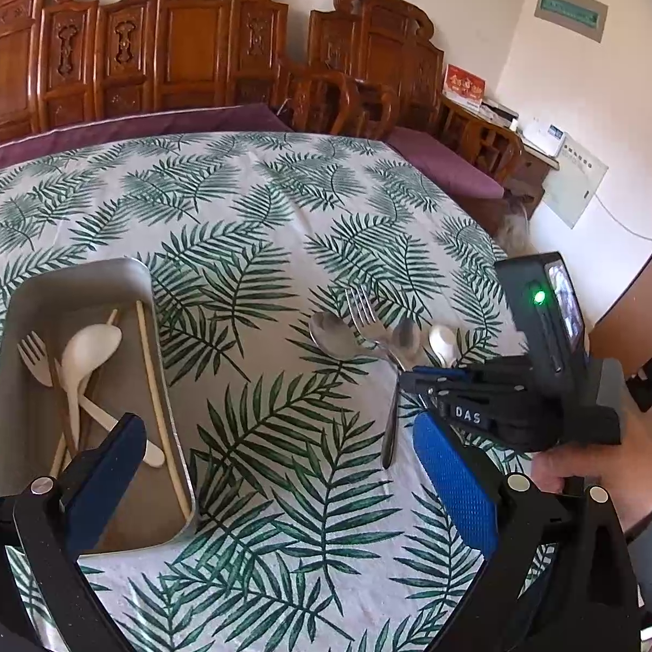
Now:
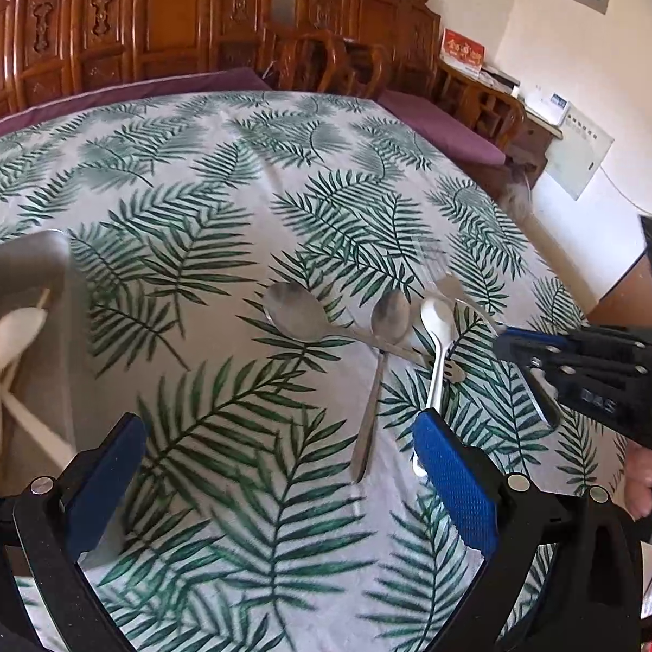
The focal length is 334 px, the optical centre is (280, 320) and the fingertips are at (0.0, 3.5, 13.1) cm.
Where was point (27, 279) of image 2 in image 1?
[97, 299]
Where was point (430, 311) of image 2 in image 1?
[437, 336]
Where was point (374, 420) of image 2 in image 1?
[395, 421]
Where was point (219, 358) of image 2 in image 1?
[274, 372]
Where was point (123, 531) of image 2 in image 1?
[199, 514]
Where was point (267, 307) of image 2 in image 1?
[313, 332]
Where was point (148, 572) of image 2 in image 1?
[220, 548]
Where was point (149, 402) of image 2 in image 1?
[218, 407]
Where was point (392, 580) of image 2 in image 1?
[416, 548]
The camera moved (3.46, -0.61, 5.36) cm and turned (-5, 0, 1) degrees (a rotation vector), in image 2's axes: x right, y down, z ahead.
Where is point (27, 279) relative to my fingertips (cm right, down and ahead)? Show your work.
Same point in image 1: (97, 299)
Lens distortion: too large to triangulate
Depth by eye ~ 19.9 cm
Right of the camera ~ -19.2 cm
Down from the camera ~ -3.1 cm
Offset = (right, down, depth) - fingertips = (-19.2, -3.1, 19.9) - (0.0, 3.5, 13.1) = (-19.2, -6.6, 6.8) cm
If I closed now, would that point be between the fingertips? no
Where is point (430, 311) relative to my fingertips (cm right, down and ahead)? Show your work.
Same point in image 1: (437, 336)
Lens distortion: small
With the camera's turn undone = (437, 336) rotated by (5, 0, -1) degrees = (437, 304)
Shift in x = 437 - 430 = 7 px, too small to triangulate
Depth by eye ~ 24.3 cm
Right of the camera ~ 11.8 cm
Down from the camera ~ -0.7 cm
Offset = (right, down, depth) - fingertips = (11.8, -0.7, 24.3) - (0.0, 3.5, 13.1) = (11.8, -4.2, 11.2) cm
If I closed now, would that point be between the fingertips? no
